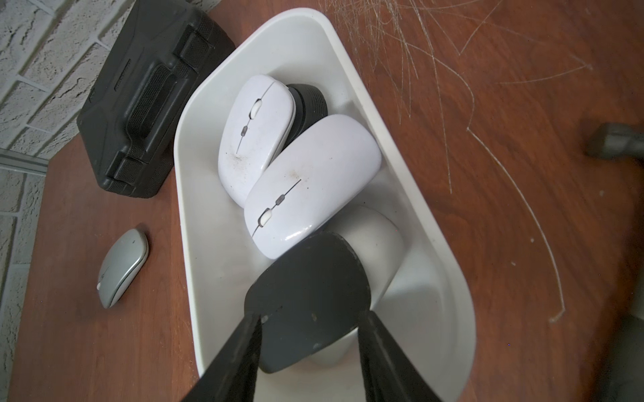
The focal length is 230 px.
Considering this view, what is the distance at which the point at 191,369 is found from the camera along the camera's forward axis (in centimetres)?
23.0

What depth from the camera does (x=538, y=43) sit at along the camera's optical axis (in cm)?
14.7

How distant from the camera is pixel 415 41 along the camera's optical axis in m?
0.185

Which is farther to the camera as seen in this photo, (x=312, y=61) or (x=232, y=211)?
(x=232, y=211)

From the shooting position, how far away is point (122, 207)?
35.1cm

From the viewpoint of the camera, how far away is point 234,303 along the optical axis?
178 millimetres

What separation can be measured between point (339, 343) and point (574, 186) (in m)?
0.166

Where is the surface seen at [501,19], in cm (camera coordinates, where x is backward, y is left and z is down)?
(-15.9, -13.6, -11.7)

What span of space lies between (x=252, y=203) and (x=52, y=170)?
2.265 feet

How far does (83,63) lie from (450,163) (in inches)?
24.79

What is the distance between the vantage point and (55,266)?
16.60 inches

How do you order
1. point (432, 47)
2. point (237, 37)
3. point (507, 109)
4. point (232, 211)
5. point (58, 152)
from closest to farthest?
point (507, 109) → point (432, 47) → point (232, 211) → point (237, 37) → point (58, 152)

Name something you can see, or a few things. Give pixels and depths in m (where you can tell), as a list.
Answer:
- dark mouse (306,289): 0.131 m
- storage box (449,306)

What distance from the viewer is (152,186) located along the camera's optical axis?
1.006ft

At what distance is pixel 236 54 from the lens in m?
0.190

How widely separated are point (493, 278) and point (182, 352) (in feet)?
0.948

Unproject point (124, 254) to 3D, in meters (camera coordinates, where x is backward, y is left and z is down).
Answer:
(-0.301, 0.248, 0.072)
